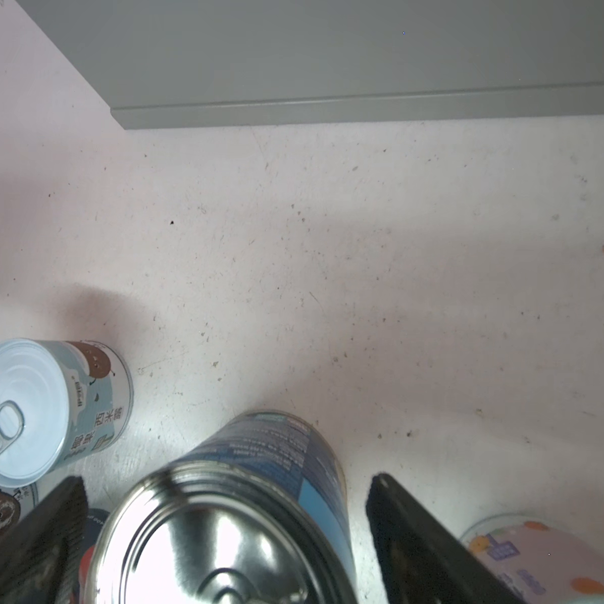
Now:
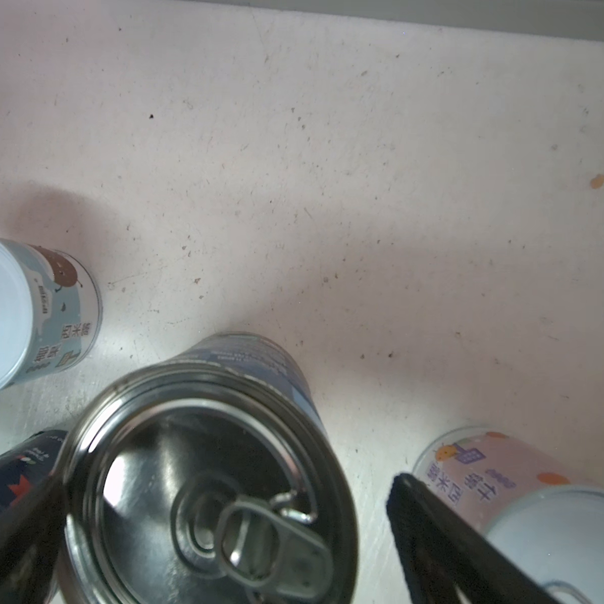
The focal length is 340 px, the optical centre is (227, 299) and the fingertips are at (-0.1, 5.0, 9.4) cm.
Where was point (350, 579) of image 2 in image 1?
out of view
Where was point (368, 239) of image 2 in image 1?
[374, 318]
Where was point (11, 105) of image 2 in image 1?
[62, 223]
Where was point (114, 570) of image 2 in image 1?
out of view
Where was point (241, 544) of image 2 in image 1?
out of view
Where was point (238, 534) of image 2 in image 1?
out of view
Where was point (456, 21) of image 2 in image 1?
[436, 116]
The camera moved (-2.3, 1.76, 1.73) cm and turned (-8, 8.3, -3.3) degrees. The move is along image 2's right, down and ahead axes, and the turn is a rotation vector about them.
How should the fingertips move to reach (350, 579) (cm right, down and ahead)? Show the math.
In image 1: out of view, so can't triangulate
Estimated depth ≈ 8.7 cm
Right of the camera ≈ 3.2 cm
Down from the camera ≈ 6.7 cm
From the fingertips = (right, down, depth) − fingertips = (3.2, 6.7, 8.7) − (-0.1, 5.0, 9.4) = (3.3, 1.7, -0.7) cm
Would closing now pinch that exact spot? maybe
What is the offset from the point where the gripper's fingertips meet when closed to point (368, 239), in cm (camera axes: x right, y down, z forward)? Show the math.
In image 1: (374, 318)
Lens distortion: small
Without the rotation = (374, 318) rotated by (8, -8.3, 3.3) degrees = (319, 277)
Parallax in x = 319 − 368 = -49 px
Pixels from centre = 319 − 227 = 92 px
Depth = (focal length × move right − pixels from centre × move ahead) / parallax = (340 × (-2.3) − 92 × 1.73) / (-49) = (-782 − 159.16) / (-49) = -941.16 / (-49) = 19.2 cm
Right of the camera ≈ 8.0 cm
Down from the camera ≈ -3.2 cm
From the fingertips = (right, down, depth) − fingertips = (8.0, -3.2, 19.2) − (-0.1, 5.0, 9.4) = (8.1, -8.2, 9.8) cm
Would closing now pinch that exact spot? no
